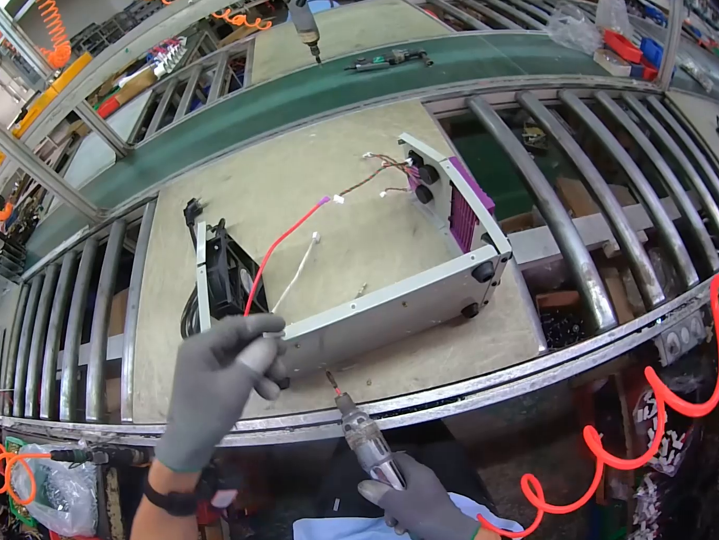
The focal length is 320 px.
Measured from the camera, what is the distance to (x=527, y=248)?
703mm

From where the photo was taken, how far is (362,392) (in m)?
0.414

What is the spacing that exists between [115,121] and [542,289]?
6.660ft

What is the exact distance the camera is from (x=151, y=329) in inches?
20.83

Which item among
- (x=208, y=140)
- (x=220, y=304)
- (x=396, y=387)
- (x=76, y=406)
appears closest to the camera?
(x=220, y=304)

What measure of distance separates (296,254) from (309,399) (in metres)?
0.242

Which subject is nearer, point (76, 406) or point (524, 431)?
point (76, 406)

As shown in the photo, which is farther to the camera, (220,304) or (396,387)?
(396,387)

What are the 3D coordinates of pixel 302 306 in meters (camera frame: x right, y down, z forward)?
(-0.087, 0.055, 0.482)

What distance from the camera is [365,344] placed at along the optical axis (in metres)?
0.427

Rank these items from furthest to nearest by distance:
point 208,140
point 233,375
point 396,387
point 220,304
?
point 208,140
point 396,387
point 220,304
point 233,375

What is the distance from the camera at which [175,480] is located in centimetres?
20.5

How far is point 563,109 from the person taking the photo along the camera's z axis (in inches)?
58.65

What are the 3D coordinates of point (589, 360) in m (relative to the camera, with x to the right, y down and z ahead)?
(0.340, 0.120, 0.367)

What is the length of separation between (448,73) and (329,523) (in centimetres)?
102.6

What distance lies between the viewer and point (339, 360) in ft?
1.420

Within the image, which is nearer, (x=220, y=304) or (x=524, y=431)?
(x=220, y=304)

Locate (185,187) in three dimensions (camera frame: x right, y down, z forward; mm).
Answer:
(-427, -216, 705)

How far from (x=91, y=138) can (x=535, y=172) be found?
6.631 feet

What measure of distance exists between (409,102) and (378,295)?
22.17 inches

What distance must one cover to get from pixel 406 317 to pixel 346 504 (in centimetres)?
32.2

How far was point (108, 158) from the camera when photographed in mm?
969

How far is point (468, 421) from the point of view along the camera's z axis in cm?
100.3
